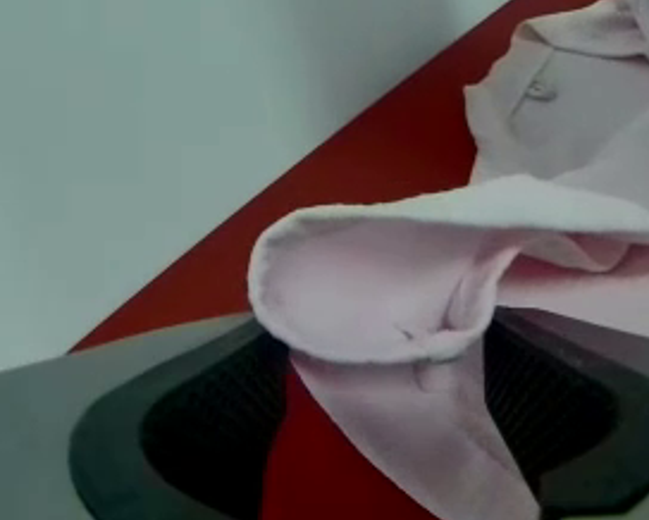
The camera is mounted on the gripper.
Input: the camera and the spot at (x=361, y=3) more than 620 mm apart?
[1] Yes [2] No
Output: 2
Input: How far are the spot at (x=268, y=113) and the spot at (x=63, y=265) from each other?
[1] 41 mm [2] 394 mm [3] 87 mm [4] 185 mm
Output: 4
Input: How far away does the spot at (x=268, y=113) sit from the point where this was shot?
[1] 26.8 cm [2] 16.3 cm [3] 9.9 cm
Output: 1
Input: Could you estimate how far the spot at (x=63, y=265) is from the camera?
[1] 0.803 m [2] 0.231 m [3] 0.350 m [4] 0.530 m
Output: 2
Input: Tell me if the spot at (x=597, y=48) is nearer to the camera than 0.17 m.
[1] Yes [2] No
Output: 2
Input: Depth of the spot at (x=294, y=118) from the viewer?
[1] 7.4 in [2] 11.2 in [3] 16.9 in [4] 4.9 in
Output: 2
